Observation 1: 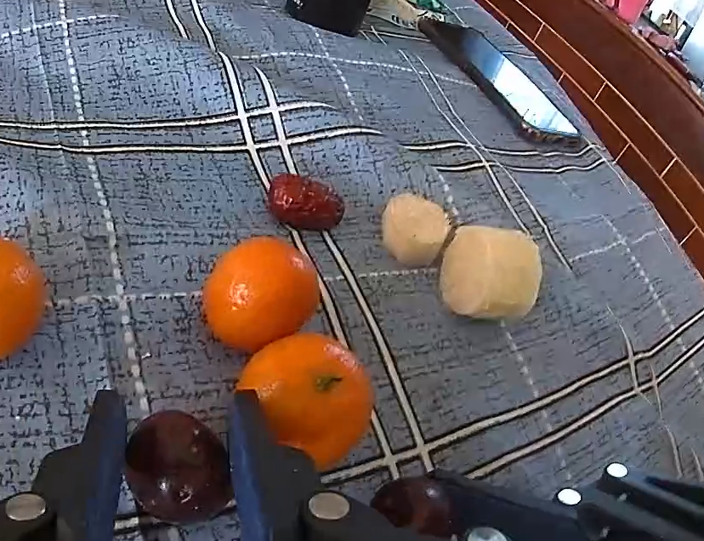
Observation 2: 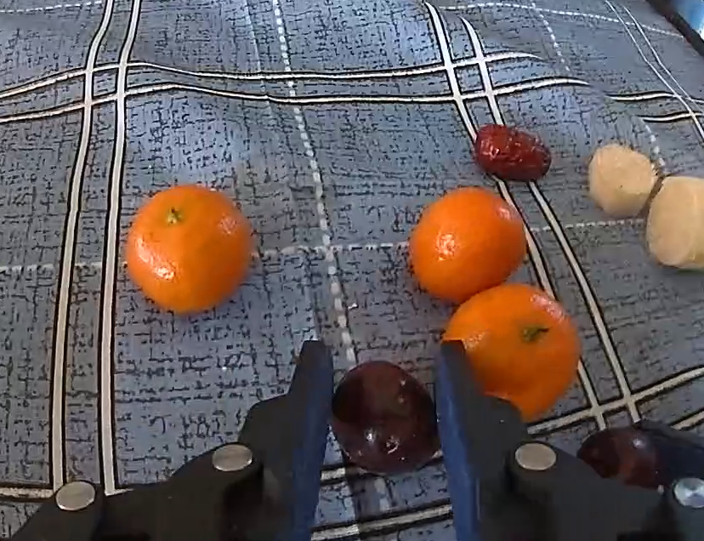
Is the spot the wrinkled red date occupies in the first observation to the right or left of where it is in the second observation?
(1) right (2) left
2
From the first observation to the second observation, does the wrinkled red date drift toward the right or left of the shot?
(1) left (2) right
2
